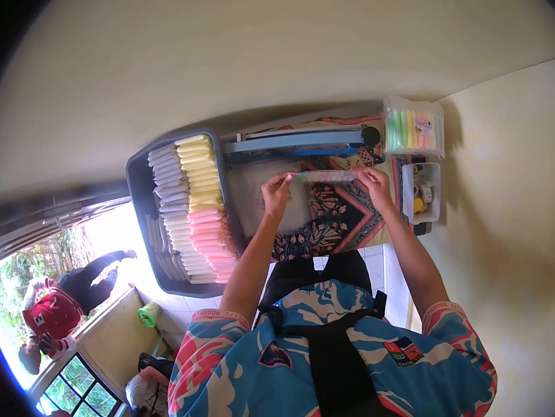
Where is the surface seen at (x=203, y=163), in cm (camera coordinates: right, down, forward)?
(-20.7, -12.2, 55.9)

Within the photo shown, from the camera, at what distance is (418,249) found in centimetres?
40.2

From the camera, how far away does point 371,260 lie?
1.421 m

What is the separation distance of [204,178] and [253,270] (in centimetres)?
28.8

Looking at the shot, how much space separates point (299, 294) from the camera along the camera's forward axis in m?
0.468

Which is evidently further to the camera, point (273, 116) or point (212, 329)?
point (273, 116)

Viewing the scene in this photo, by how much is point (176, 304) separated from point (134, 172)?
1.559m

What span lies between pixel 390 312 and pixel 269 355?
160.4cm

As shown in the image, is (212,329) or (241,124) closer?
(212,329)

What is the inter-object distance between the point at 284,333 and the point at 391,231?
34.6 cm

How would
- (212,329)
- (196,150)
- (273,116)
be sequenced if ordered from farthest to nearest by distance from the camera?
(273,116) > (196,150) > (212,329)

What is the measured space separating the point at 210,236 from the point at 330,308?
0.359m

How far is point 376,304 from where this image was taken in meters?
0.497

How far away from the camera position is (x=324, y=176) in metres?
0.568

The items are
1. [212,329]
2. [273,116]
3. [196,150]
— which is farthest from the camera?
[273,116]

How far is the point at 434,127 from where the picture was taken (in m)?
0.458

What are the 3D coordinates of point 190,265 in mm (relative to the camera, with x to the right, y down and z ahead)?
(-294, 187, 657)

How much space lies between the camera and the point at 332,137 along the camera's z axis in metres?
0.480

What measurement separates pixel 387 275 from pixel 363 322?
1.334 m

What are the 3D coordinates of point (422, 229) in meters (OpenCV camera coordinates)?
(0.544, 0.078, 0.666)

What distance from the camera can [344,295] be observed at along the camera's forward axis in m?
0.474

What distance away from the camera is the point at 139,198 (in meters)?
0.601
